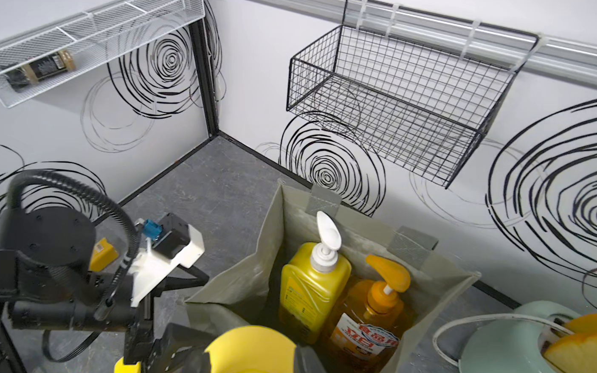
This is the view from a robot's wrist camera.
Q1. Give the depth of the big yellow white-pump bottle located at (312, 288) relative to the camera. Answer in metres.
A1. Its depth is about 0.403 metres.

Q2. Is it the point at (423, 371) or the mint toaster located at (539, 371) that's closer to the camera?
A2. The mint toaster located at (539, 371) is nearer the lens.

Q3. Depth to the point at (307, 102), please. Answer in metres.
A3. The camera is 0.721 metres from the point at (307, 102).

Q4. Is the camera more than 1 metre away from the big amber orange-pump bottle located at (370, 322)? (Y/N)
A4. N.

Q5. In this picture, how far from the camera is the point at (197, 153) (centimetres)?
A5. Roughly 85.9 centimetres from the viewpoint.

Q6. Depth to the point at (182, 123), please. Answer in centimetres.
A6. It's roughly 85.5 centimetres from the lens.

